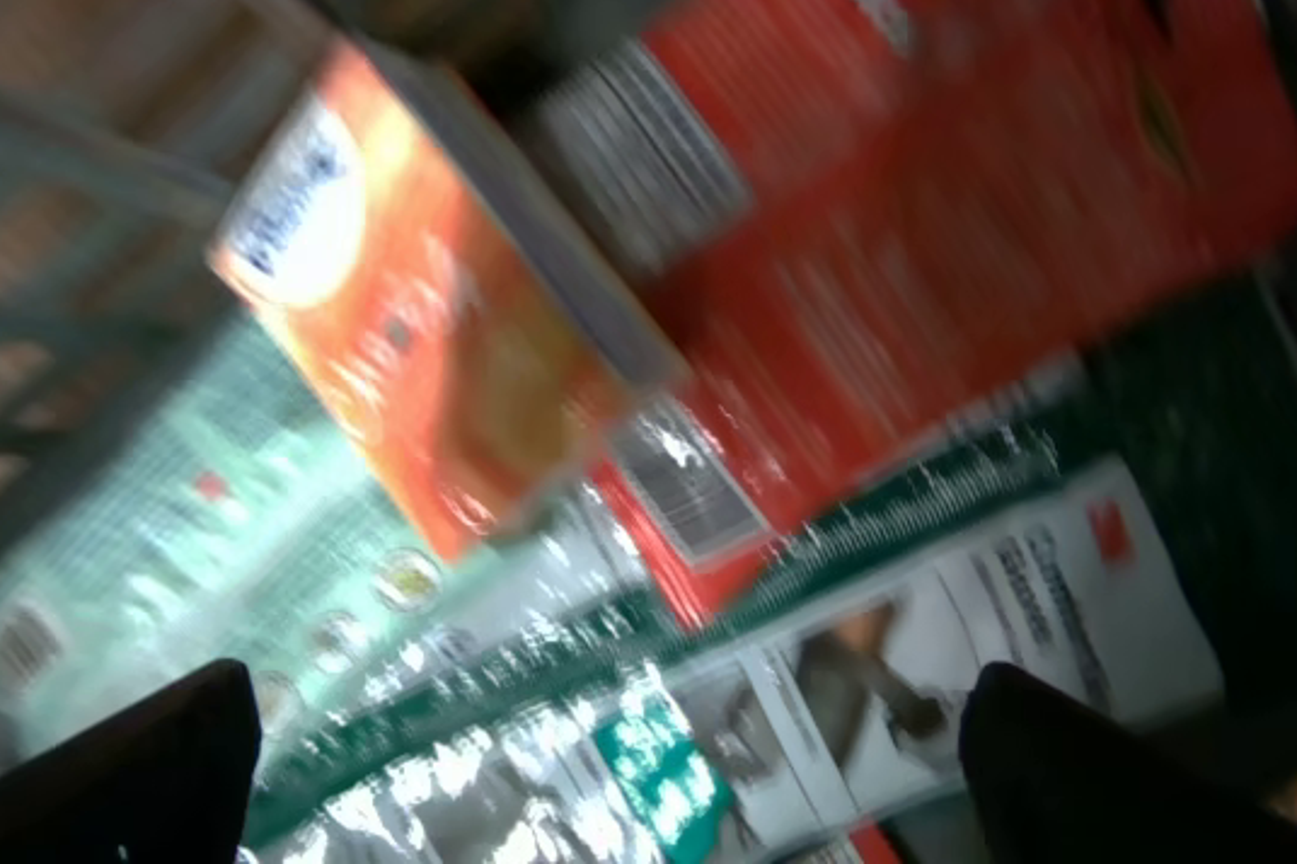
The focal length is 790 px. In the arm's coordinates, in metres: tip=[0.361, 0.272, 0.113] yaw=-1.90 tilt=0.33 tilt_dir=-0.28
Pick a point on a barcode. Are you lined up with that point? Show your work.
Barcode: at (686, 490)
Going straight down, the gripper lands at: (605, 540)
Offset right in the image ~ 0.016 m
Offset up in the image ~ 0.014 m
Image right, in the arm's axes = (cos(yaw), sin(yaw)) = (cos(-1.90), sin(-1.90)) = (-0.323, -0.946)
Image up, in the arm's axes = (-sin(yaw), cos(yaw)) = (0.946, -0.323)
Move = offset right * image right + offset up * image up = 0.016 * (-0.323, -0.946) + 0.014 * (0.946, -0.323) = (0.008, -0.020) m
Goal = tip + move = (0.361, 0.272) + (0.008, -0.020) = (0.369, 0.252) m
Length of the move = sqrt(0.008**2 + (-0.020)**2) = 0.022 m
Lined up (within 0.02 m)? 0.022 >= 0.02, so no
